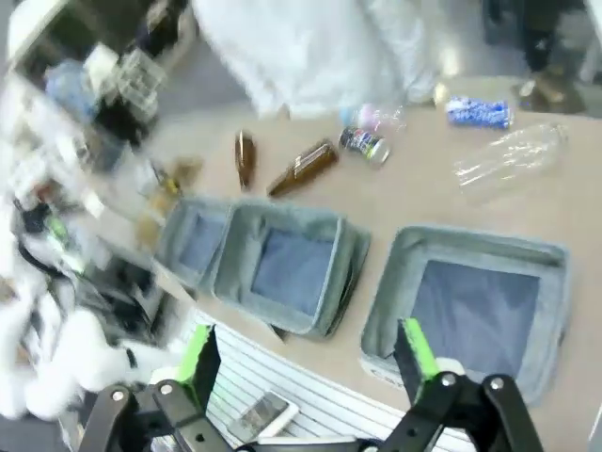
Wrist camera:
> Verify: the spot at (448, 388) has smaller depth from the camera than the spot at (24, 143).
yes
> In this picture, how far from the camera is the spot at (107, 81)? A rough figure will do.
around 4.0 m
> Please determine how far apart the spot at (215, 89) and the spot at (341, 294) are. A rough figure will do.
around 3.6 m
